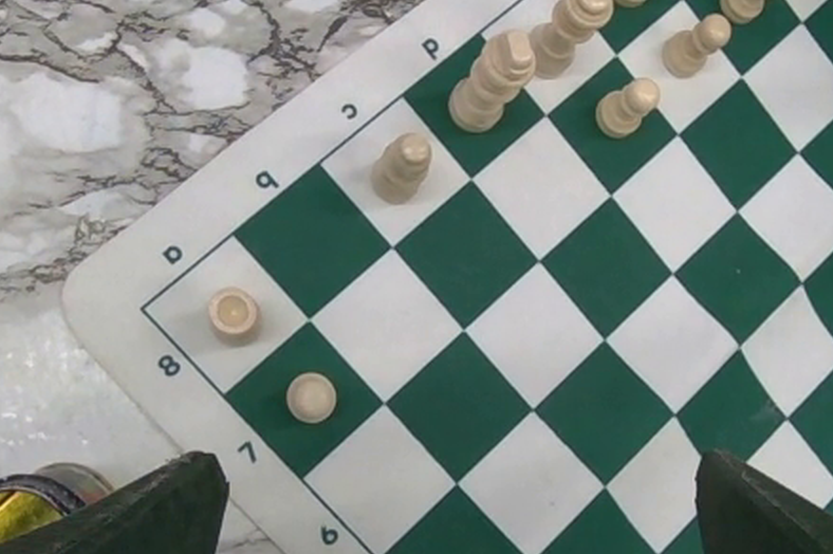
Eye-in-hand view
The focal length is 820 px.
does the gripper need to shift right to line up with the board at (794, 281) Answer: yes
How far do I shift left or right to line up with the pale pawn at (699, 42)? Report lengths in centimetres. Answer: right 8.0 cm
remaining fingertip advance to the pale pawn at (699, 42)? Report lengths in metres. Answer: roughly 0.192 m
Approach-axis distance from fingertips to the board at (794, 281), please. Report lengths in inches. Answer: roughly 5.8 in
